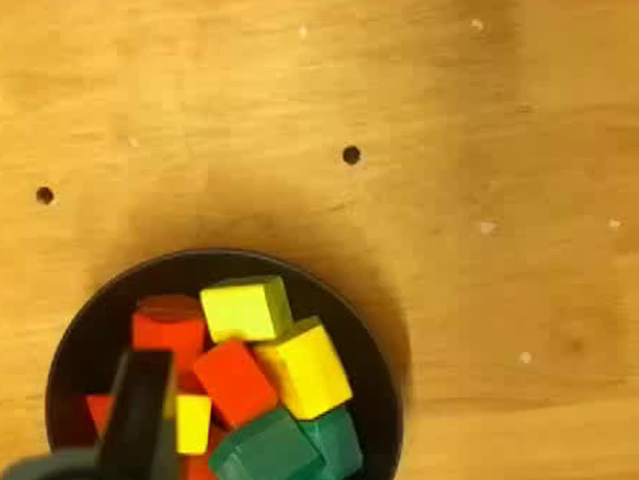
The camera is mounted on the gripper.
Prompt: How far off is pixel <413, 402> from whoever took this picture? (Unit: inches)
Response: 21.8 in

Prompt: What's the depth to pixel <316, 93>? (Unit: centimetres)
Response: 52.1 cm

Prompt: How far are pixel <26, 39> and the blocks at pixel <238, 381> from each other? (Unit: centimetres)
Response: 20.1 cm

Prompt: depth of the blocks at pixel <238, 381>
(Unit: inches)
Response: 20.0 in

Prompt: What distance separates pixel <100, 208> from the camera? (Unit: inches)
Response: 21.2 in

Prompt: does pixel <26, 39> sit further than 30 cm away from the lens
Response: yes

